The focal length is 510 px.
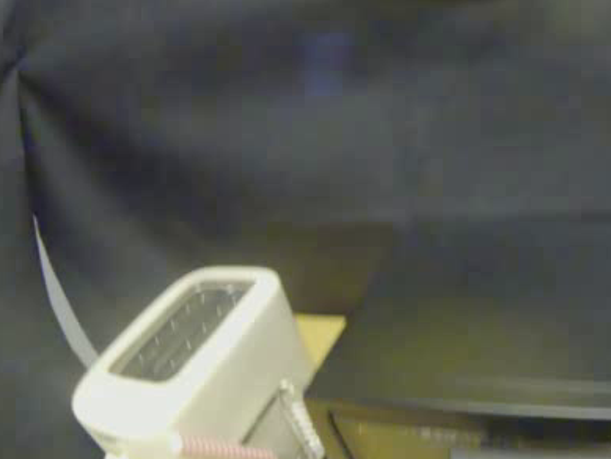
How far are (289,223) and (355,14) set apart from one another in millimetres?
306

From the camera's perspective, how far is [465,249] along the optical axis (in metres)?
0.38

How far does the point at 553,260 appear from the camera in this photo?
32.5 centimetres

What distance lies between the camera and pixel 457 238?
0.40 metres

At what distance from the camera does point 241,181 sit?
0.69 m

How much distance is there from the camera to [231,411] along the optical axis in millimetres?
387

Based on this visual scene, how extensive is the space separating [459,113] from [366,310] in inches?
12.05

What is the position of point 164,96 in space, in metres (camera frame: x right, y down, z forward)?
(-0.224, -0.208, 0.687)

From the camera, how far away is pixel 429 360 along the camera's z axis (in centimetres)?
25.9

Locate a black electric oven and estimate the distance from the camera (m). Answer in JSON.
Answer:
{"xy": [600, 381], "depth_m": 0.202}

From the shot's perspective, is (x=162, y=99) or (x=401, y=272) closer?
(x=401, y=272)

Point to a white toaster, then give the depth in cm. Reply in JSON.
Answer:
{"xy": [200, 395], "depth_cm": 36.4}

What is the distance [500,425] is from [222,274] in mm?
358

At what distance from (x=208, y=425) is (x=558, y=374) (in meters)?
0.27

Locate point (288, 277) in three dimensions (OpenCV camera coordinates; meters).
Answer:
(-0.026, 0.074, 0.722)

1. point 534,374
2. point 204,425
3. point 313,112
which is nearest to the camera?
point 534,374

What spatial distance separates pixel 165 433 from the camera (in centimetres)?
34.4

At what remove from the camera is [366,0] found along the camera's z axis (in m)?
0.52

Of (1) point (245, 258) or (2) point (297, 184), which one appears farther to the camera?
(1) point (245, 258)
